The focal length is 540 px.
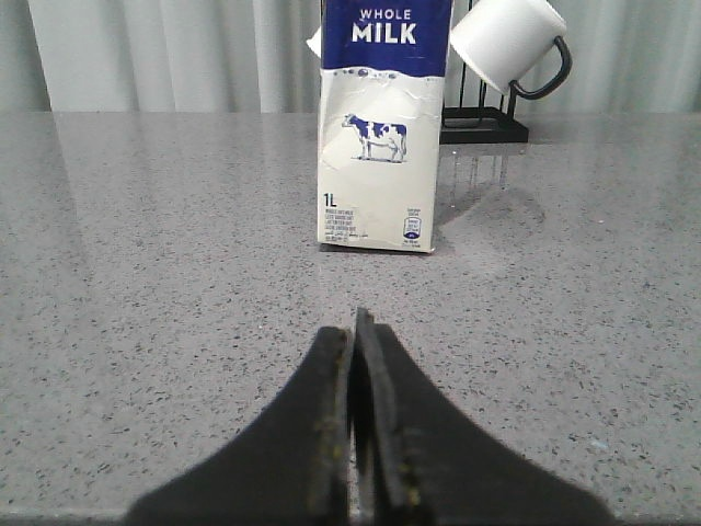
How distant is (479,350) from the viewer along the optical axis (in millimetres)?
257

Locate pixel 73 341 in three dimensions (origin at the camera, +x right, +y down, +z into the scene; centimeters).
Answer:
(-13.7, 5.1, 26.7)

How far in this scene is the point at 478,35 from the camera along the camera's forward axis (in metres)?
0.539

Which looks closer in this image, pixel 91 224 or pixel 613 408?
pixel 613 408

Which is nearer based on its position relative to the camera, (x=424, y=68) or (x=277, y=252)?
(x=424, y=68)

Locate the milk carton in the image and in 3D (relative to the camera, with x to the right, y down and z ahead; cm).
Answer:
(383, 132), at (1.9, -6.3, 31.6)

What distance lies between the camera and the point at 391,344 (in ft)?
0.358

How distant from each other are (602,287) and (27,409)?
0.961ft

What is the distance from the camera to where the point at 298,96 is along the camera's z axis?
0.768 metres

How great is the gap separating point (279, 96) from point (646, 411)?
0.637 metres

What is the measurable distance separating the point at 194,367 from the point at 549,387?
6.22 inches

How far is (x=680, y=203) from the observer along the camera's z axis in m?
0.429

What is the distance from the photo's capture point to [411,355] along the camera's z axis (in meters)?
0.255

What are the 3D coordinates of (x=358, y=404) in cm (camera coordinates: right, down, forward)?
(0.1, 3.3, 10.8)

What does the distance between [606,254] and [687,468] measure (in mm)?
176

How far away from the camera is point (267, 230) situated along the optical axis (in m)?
0.388

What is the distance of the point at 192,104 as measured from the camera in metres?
0.766

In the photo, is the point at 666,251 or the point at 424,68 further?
the point at 666,251
